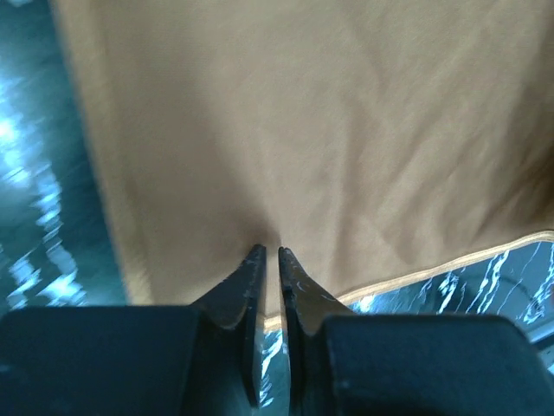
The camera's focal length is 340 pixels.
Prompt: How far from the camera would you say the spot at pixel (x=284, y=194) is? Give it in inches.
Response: 6

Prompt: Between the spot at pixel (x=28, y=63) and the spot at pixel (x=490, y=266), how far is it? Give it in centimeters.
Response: 30

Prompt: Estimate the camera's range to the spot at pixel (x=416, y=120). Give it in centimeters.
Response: 15

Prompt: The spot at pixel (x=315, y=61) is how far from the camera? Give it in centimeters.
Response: 12

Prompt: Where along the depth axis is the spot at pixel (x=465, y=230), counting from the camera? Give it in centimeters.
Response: 22

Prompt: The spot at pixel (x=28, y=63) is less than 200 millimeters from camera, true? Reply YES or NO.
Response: YES

